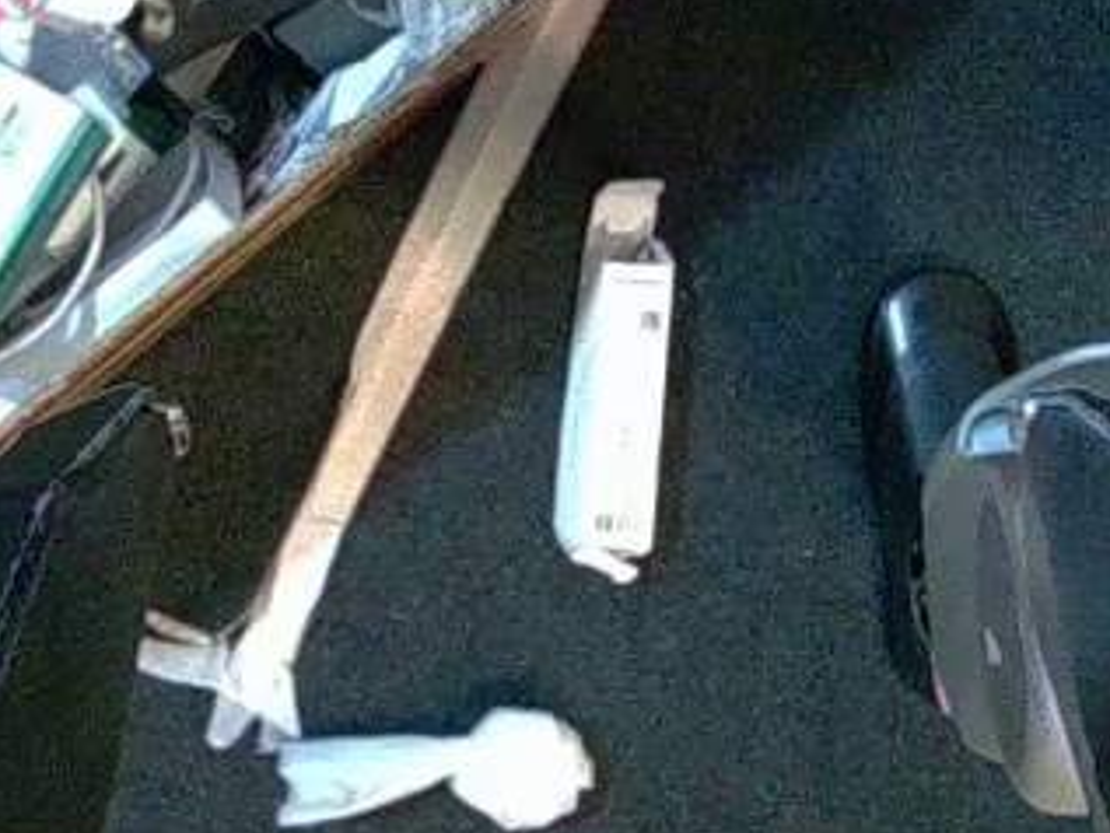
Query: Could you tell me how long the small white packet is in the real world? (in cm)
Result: 17.3
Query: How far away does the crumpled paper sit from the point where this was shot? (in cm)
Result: 63.0
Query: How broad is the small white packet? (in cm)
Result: 4.4
